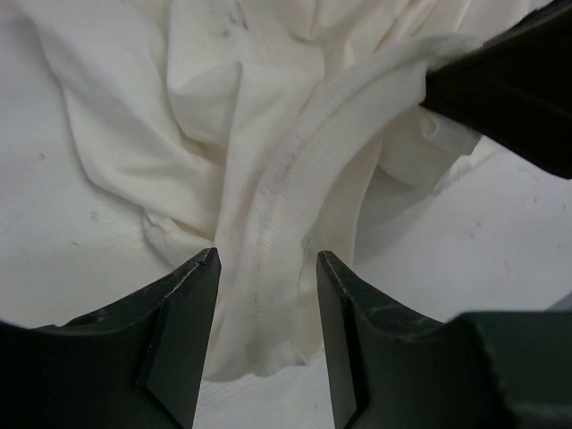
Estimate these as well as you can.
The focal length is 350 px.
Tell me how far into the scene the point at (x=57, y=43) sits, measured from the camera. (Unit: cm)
19.0 cm, roughly.

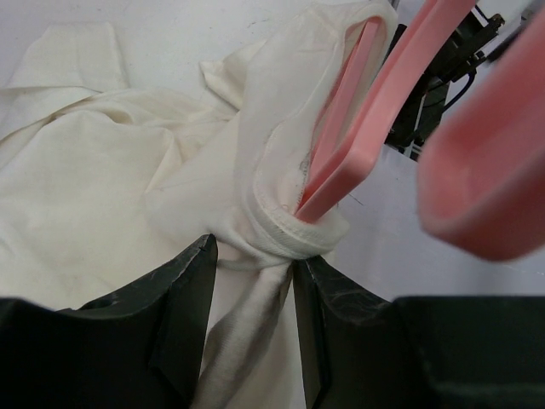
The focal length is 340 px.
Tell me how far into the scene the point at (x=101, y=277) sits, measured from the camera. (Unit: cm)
33.9 cm, roughly.

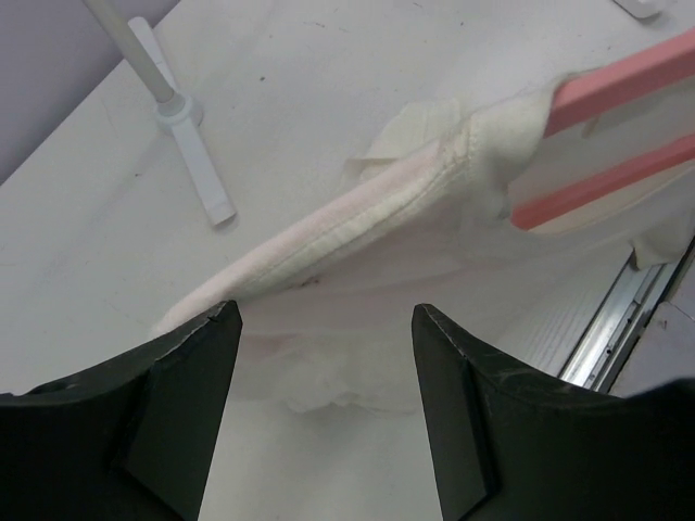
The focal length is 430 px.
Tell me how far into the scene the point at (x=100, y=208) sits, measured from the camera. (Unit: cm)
54.0 cm, roughly.

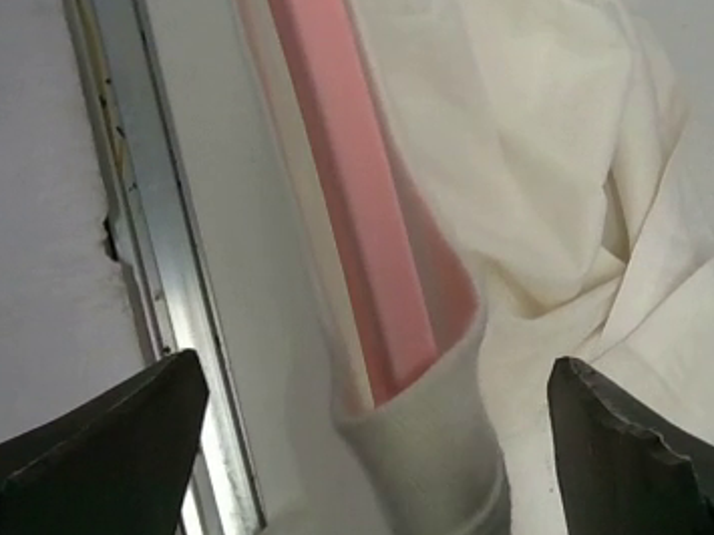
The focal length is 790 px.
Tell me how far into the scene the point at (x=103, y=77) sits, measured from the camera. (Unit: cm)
43.4 cm, roughly.

